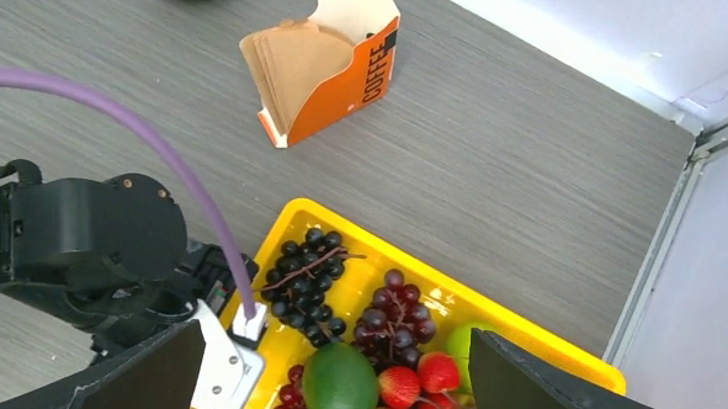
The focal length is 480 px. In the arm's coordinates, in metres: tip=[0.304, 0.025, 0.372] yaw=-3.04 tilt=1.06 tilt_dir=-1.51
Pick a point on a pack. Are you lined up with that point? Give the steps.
Pack: at (371, 59)
Spot straight below the gripper: (310, 355)
Offset right in the picture ~ 0.052 m
Offset up in the picture ~ 0.279 m
Picture right, in the arm's axes = (cos(yaw), sin(yaw)) = (cos(-3.04), sin(-3.04)) = (-0.995, -0.101)
Picture up, in the arm's axes = (-sin(yaw), cos(yaw)) = (0.101, -0.995)
Move = offset right * picture right + offset up * picture up = 0.052 * (-0.995, -0.101) + 0.279 * (0.101, -0.995) = (-0.024, -0.283) m
Goal = tip + move = (0.304, 0.025) + (-0.024, -0.283) = (0.280, -0.258) m
Length of the move = sqrt((-0.024)**2 + (-0.283)**2) = 0.284 m
Lined up (within 0.02 m)? 0.284 >= 0.02, so no
